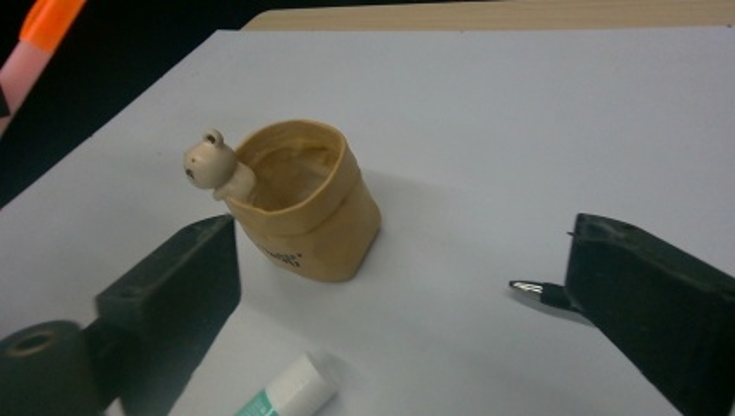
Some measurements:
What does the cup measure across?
about 70 millimeters
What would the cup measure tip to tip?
about 102 millimeters
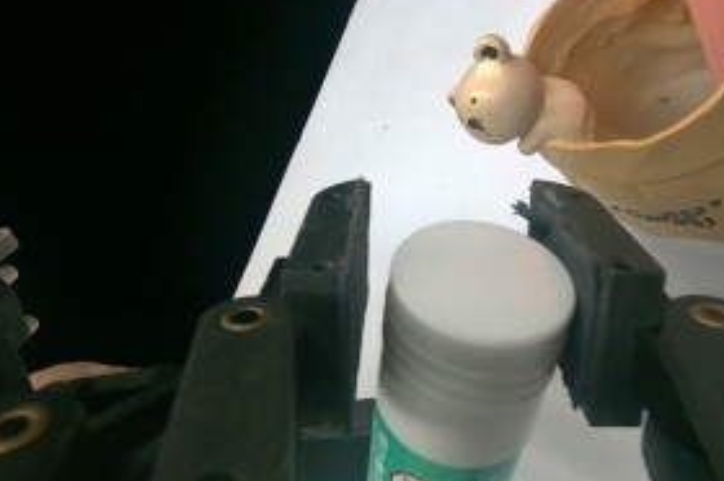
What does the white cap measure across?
about 26 millimeters
